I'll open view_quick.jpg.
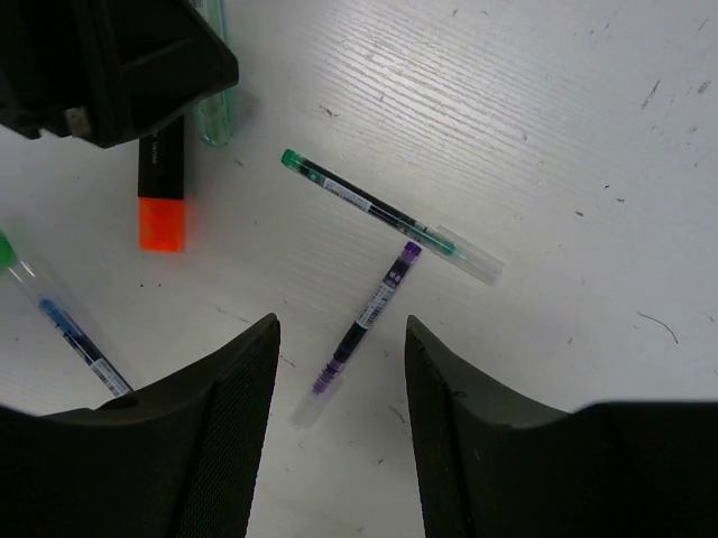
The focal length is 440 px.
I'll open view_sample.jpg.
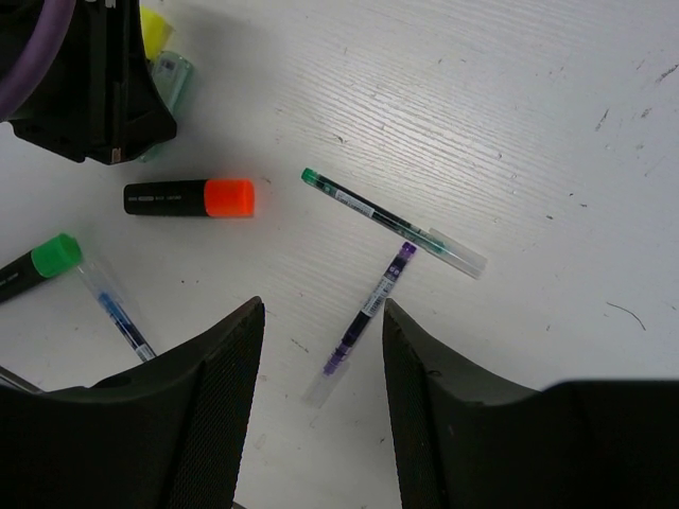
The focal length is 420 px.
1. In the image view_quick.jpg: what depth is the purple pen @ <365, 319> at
0.26 m
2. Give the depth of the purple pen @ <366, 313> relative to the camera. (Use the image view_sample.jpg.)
0.29 m
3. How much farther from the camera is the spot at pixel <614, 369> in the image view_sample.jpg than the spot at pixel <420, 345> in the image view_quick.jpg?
0.16 m
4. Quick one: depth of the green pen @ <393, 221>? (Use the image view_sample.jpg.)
0.29 m
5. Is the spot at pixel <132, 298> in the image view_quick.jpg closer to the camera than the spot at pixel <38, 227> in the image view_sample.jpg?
Yes
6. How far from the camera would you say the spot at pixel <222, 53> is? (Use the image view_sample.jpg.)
0.31 m
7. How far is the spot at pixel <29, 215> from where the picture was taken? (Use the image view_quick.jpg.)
0.29 m
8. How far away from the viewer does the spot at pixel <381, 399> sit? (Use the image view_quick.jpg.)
0.28 m
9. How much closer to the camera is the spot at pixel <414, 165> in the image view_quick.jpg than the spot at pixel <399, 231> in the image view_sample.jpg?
0.04 m
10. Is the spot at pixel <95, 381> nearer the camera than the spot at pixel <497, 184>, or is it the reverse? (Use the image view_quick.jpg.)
The spot at pixel <497, 184>
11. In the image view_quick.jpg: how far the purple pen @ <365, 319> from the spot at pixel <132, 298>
0.16 m
